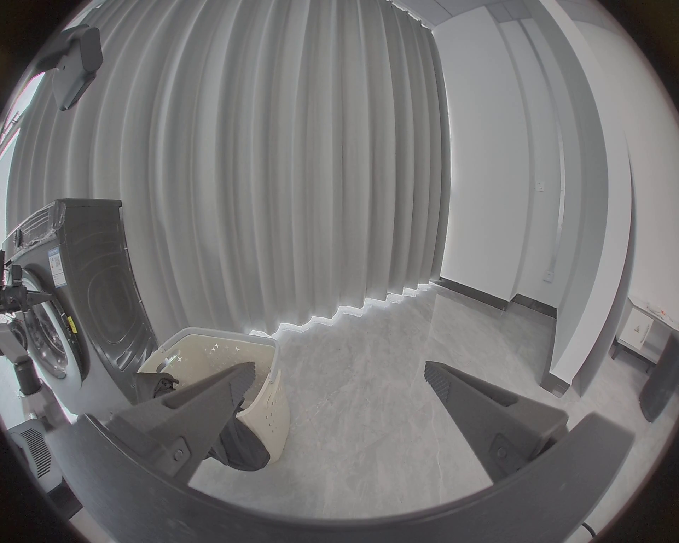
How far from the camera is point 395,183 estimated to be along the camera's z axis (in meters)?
1.17

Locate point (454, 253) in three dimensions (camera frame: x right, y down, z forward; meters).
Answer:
(1.089, -0.173, 1.569)

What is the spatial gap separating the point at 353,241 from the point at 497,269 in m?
1.22

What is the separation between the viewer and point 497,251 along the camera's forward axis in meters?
1.20

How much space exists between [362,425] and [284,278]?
0.79 m

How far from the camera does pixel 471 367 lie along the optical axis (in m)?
0.74

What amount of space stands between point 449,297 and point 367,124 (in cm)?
148.6

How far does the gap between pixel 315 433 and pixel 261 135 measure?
1.24 m

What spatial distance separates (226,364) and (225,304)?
0.40m

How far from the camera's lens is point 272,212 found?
2.870ft

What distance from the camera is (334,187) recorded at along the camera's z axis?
94.5cm

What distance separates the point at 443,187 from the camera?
1454 mm

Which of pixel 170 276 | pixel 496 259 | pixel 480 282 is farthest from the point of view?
pixel 480 282

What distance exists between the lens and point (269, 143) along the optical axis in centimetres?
74.3

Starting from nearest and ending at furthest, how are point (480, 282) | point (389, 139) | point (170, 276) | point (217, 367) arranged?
point (217, 367) → point (170, 276) → point (389, 139) → point (480, 282)

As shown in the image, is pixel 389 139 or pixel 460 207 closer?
pixel 389 139

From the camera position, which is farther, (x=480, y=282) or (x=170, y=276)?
(x=480, y=282)

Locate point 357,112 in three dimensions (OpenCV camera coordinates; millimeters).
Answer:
(105, -956, 894)

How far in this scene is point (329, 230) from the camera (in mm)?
1001

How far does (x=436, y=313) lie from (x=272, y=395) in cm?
124.9

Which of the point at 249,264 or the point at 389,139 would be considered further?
the point at 389,139

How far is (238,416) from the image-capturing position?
0.846 feet

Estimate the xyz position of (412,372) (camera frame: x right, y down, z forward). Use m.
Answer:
(0.340, 0.472, 0.764)
